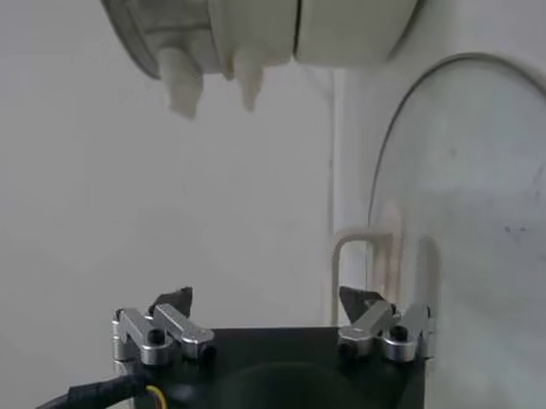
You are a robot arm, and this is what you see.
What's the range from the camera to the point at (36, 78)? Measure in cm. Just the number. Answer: 61.1
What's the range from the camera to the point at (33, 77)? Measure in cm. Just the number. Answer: 61.1
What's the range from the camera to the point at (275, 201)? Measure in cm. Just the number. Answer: 62.8
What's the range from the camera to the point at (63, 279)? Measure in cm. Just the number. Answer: 63.8
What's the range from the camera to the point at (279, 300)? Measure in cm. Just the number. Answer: 64.0
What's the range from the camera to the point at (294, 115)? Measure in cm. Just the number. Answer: 61.8
